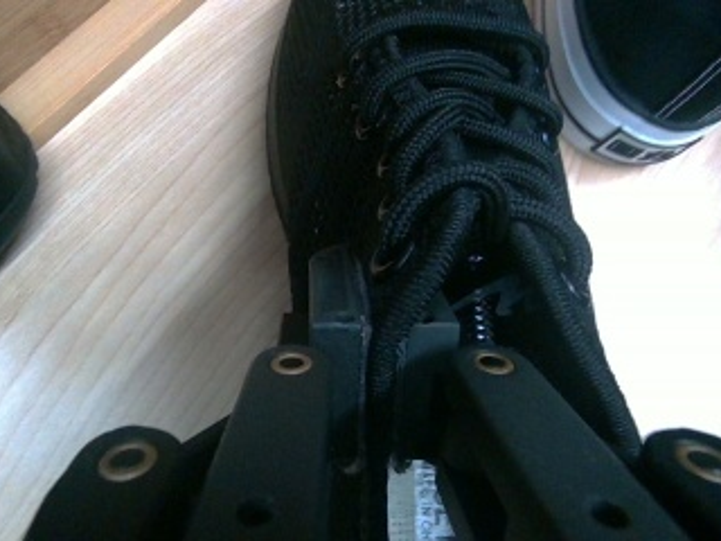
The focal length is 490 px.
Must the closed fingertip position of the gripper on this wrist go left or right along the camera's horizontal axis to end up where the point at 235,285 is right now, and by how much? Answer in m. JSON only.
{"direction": "left", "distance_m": 0.046}

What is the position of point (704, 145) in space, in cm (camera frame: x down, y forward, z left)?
(-5.2, 21.6, -14.2)

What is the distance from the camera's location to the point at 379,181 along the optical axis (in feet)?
0.334

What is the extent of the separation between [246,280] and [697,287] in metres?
0.174

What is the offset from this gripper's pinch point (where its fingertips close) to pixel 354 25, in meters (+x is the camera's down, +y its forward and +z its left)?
(-0.071, 0.015, 0.002)

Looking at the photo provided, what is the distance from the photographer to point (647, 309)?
0.643 feet

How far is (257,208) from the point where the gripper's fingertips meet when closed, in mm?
87

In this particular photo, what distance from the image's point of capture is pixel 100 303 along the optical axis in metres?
0.169

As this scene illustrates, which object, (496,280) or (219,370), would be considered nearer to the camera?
(496,280)

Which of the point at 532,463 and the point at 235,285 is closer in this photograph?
the point at 532,463

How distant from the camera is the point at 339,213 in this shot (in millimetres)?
122

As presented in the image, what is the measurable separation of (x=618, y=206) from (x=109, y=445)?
7.98 inches

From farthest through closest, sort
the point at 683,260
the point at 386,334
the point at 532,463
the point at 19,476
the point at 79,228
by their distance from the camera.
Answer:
the point at 683,260 → the point at 79,228 → the point at 19,476 → the point at 386,334 → the point at 532,463

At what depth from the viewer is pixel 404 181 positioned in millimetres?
97

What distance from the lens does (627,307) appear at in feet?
0.639

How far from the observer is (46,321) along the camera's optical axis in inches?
6.48

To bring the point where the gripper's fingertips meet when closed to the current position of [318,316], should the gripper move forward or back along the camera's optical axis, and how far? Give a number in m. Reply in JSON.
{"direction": "back", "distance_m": 0.031}

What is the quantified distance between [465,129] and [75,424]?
0.511 feet

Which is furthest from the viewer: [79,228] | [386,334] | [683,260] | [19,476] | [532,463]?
[683,260]

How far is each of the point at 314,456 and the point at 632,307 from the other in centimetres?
17.6

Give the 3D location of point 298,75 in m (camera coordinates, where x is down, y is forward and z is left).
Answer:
(-0.061, 0.151, 0.020)

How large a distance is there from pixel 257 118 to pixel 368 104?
9.6 cm

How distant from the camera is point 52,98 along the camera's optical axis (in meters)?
0.177

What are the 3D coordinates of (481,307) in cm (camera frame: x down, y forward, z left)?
(0.7, 10.0, -2.4)

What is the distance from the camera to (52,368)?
0.530 feet

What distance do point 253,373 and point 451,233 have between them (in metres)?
0.042

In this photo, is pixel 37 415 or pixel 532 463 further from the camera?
pixel 37 415
